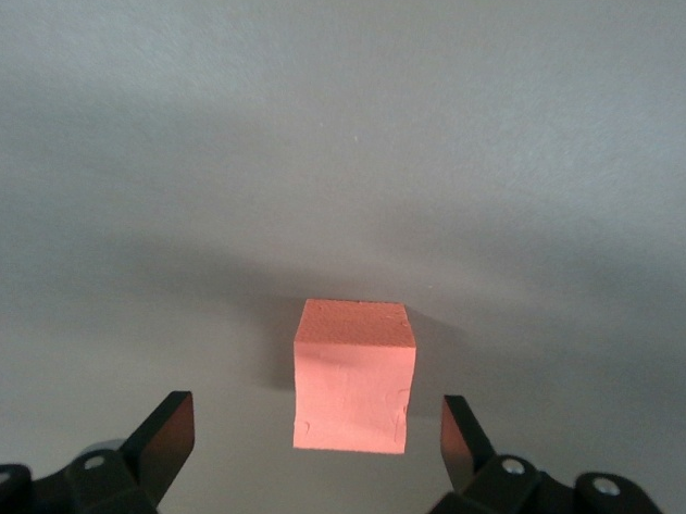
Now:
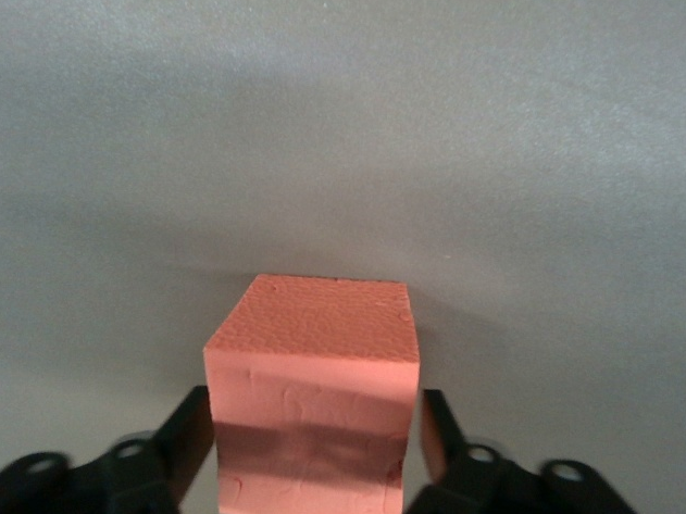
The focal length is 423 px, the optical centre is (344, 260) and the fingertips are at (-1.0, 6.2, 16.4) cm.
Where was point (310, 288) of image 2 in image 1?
[343, 307]
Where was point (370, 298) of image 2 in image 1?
[382, 313]
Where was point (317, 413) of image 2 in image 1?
[358, 378]
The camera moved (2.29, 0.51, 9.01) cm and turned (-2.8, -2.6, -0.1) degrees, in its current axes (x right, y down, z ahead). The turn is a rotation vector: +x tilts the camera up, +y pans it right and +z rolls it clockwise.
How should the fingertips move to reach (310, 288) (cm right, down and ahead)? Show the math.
In image 1: (343, 307)
Lens distortion: small
Without the rotation = (343, 307) rotated by (2.8, 2.6, 0.1) degrees = (362, 286)
Parallax in x = 362 - 310 = 52 px
Pixels from centre = 362 - 344 = 18 px
Depth = (focal length * move right - pixels from centre * move ahead) / parallax = (423 * 2.29 - 18 * 9.01) / 52 = (968.67 - 162.18) / 52 = 806.49 / 52 = 15.5 cm
Right of the camera = (x - centre x) * depth / focal length = (310 - 344) * 15.5 / 423 = -1.2 cm
Down from the camera = (y - centre y) * depth / focal length = (288 - 260) * 15.5 / 423 = 1.0 cm
From the fingertips = (right, down, depth) - fingertips = (-1.2, 1.0, 15.5) - (-1.0, 6.2, 16.4) = (-0.2, -5.2, -0.9) cm
Is that point where the fingertips would close? no
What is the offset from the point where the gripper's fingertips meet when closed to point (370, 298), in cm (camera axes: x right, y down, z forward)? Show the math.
In image 1: (382, 313)
Lens distortion: small
Without the rotation = (382, 313) rotated by (2.8, 2.6, 0.1) degrees = (401, 292)
Parallax in x = 401 - 370 = 31 px
Pixels from centre = 401 - 344 = 57 px
Depth = (focal length * move right - pixels from centre * move ahead) / parallax = (423 * 2.29 - 57 * 9.01) / 31 = (968.67 - 513.57) / 31 = 455.1 / 31 = 14.7 cm
Right of the camera = (x - centre x) * depth / focal length = (370 - 344) * 14.7 / 423 = 0.9 cm
Down from the camera = (y - centre y) * depth / focal length = (298 - 260) * 14.7 / 423 = 1.3 cm
From the fingertips = (right, down, depth) - fingertips = (0.9, 1.3, 14.7) - (-1.0, 6.2, 16.4) = (1.9, -4.9, -1.7) cm
Is that point where the fingertips would close? no
